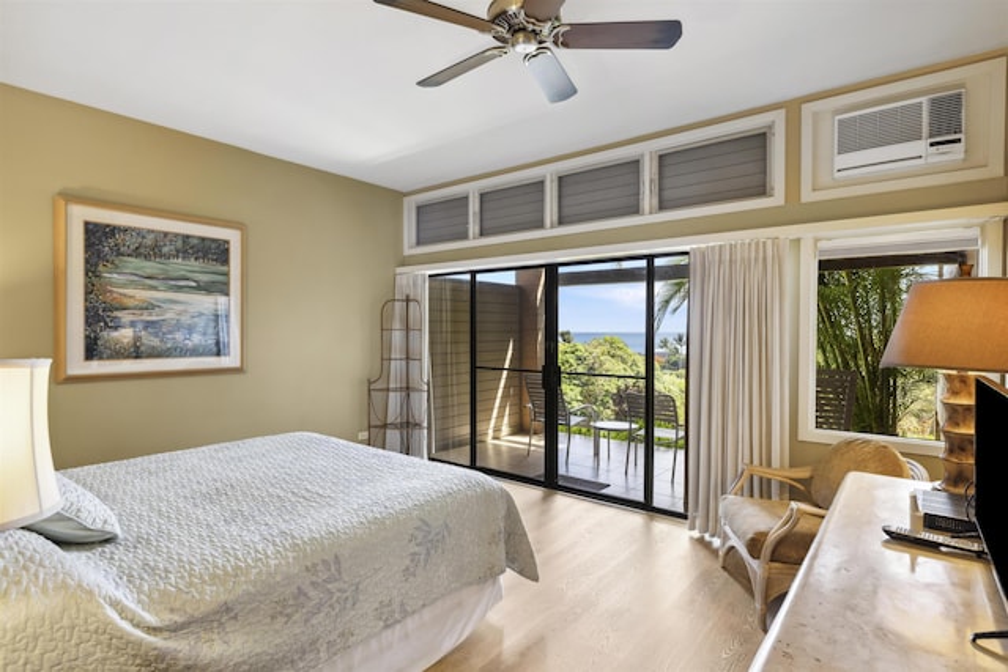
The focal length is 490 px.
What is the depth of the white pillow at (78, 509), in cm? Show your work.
Edge pixels: (24, 526), (120, 535)
True size across the view ≈ 29.7 cm
Size in the image = √((120 − 24)² + (535 − 526)²) = 96 px
Distance = focal length × true size ÷ size in the image = 490 × 29.7 ÷ 96 = 151.6 cm
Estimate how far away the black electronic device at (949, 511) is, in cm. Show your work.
Edge pixels: (916, 508), (973, 508)
True size across the view ≈ 16.9 cm
Size in the image = 973 − 916 = 57 px
Distance = focal length × true size ÷ size in the image = 490 × 16.9 ÷ 57 = 145.3 cm
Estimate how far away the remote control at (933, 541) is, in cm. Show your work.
Edge pixels: (882, 532), (984, 550)
True size across the view ≈ 27.2 cm
Size in the image = √((984 − 882)² + (550 − 532)²) = 104 px
Distance = focal length × true size ÷ size in the image = 490 × 27.2 ÷ 104 = 128.2 cm
